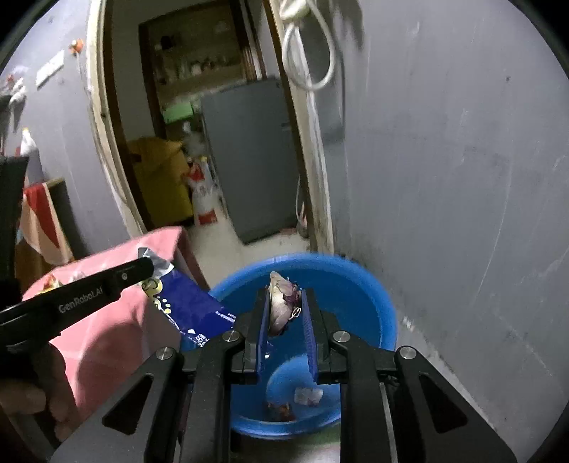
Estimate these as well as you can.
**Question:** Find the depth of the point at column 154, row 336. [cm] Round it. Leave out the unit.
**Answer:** 19

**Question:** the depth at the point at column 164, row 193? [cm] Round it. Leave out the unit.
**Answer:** 147

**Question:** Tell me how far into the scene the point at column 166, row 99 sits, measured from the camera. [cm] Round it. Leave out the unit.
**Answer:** 141

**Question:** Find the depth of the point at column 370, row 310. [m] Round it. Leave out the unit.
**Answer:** 0.25

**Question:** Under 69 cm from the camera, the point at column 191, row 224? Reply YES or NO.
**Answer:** NO

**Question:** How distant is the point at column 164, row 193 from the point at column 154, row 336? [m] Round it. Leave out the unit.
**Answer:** 1.55

